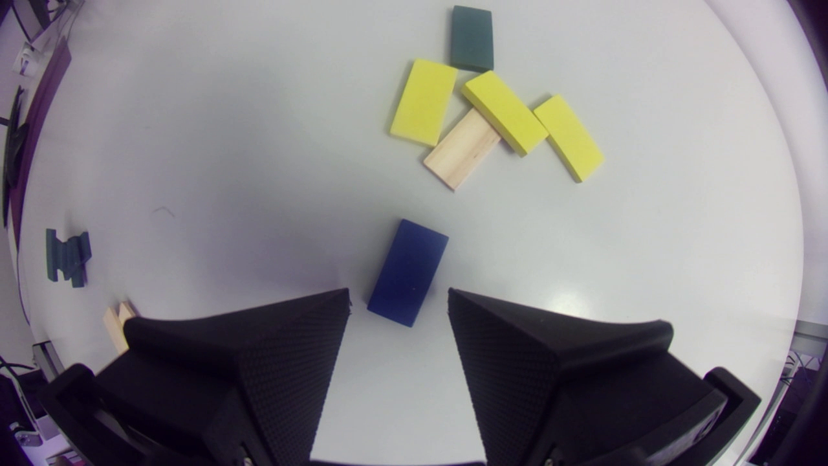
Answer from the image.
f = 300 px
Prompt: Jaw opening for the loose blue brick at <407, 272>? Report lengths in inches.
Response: 0.8 inches.

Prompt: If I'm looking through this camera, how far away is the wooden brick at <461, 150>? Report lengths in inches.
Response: 4.9 inches.

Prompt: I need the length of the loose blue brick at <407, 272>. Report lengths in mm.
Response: 41 millimeters.

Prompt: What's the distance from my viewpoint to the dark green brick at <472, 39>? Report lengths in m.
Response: 0.126 meters.

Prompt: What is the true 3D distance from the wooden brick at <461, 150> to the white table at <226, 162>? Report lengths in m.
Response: 0.115 meters.

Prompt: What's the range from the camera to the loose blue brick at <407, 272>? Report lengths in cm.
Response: 12.2 centimeters.

